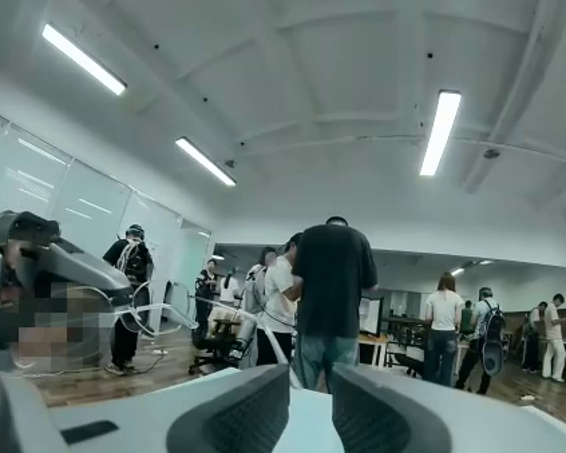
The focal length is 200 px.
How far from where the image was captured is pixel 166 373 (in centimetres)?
184.5

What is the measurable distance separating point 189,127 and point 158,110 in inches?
24.42

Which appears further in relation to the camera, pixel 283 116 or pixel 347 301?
pixel 283 116

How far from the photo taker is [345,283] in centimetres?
101.3

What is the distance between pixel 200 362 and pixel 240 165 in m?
3.721

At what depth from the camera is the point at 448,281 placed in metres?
1.809

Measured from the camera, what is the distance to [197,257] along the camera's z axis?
473.3 centimetres

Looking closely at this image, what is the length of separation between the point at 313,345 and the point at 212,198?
4.787 metres

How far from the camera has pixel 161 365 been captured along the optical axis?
2039mm

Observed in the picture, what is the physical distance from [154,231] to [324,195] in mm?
3397

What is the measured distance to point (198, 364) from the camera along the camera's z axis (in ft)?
7.281

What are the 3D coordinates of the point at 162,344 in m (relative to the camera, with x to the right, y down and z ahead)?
(-2.152, 1.915, 2.892)

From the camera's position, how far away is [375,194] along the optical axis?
3.562 metres

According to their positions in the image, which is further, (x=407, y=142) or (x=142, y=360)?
(x=407, y=142)

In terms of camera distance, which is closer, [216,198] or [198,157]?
[198,157]

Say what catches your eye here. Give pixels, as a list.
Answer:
- glasses [142, 316]

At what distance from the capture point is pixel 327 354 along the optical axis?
913mm

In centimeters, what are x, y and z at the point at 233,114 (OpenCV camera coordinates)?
(-83.5, -187.9, 327.7)
